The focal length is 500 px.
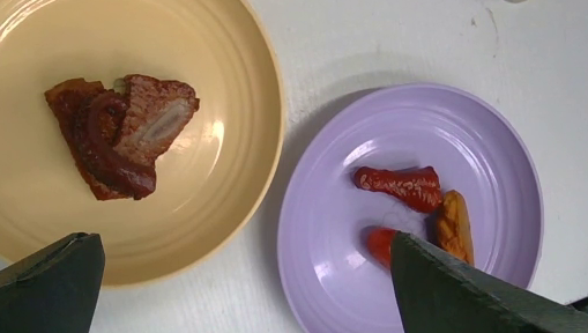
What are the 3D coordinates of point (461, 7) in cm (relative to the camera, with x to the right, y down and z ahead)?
(11.7, -11.2, 36.9)

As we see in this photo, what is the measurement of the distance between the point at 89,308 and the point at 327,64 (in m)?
0.244

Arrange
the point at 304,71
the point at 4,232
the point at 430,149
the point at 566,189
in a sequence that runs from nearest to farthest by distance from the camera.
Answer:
1. the point at 4,232
2. the point at 304,71
3. the point at 430,149
4. the point at 566,189

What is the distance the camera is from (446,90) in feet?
1.117

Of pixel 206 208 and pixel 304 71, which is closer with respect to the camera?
pixel 206 208

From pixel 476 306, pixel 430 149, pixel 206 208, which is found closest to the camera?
pixel 476 306

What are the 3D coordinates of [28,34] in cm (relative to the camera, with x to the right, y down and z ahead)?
(-15.0, -7.5, 27.1)

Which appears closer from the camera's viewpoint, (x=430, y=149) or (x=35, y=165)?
(x=35, y=165)

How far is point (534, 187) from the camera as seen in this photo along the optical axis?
366mm

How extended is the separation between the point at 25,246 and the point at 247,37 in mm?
176

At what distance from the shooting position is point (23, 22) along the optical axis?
0.884 feet

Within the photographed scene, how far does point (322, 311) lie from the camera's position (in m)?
0.337

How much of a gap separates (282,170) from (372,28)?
114 millimetres

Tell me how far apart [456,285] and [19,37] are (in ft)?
0.877

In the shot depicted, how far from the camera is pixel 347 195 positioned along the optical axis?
13.67 inches

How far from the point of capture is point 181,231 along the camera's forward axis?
11.94 inches

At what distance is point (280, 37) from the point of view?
327 millimetres

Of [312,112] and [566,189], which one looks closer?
[312,112]

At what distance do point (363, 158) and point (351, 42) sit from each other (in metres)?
0.079

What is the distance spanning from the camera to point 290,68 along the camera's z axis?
1.084 feet

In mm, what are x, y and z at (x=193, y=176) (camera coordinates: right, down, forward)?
(-63, 6, 308)

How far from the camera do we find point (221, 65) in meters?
0.308
